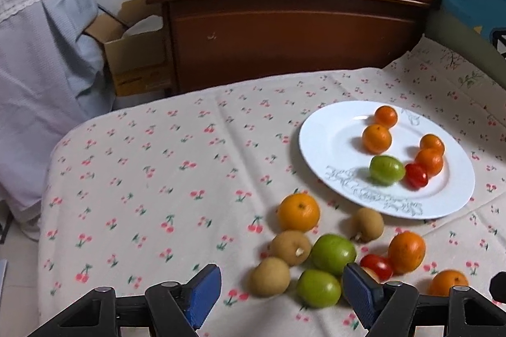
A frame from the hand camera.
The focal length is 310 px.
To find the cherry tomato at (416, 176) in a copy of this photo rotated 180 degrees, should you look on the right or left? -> Left.
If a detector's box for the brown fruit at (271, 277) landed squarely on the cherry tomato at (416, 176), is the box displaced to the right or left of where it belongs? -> Right.
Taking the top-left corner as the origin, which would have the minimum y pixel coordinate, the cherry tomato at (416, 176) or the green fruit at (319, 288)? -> The cherry tomato.
